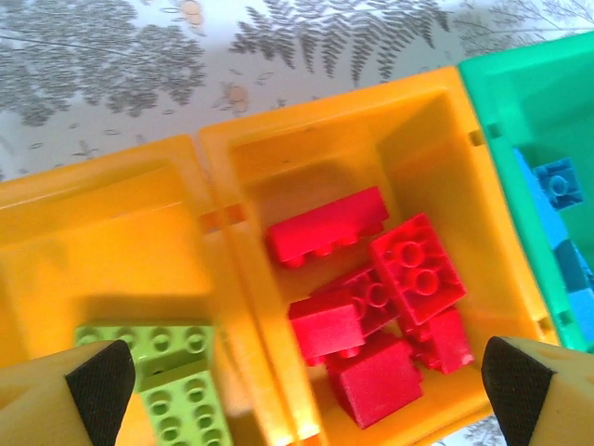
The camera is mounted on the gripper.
In the image seen by the wrist camera, must the arm shift upward or downward to aim at the orange container located at (x=405, y=137)? Answer in JSON.

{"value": "up"}

What lateral offset do the fingertips have to make up to be aligned with the blue lego located at (x=558, y=178)? (Unit: cm) Answer in JSON. Positive means right.

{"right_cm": 16.6}

Is the fern-printed table cover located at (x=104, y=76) leftwards compared to the claw? Answer in JSON.

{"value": true}

How far do the fingertips need to slide left or right to match up with the orange container located at (x=405, y=137)? (Unit: cm) Answer in JSON. Positive means right.

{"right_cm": 5.5}

distance left right from fingers to the red lego located at (x=335, y=225)? (Unit: cm) Answer in JSON. Use signs: + is right.

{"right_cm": 1.6}

how far till the fingertips are even with the fern-printed table cover
(Unit: cm) Answer in JSON.

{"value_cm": 14.9}

gripper cam: up or down to line up with the fern-printed table cover? Answer in JSON.

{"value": "up"}

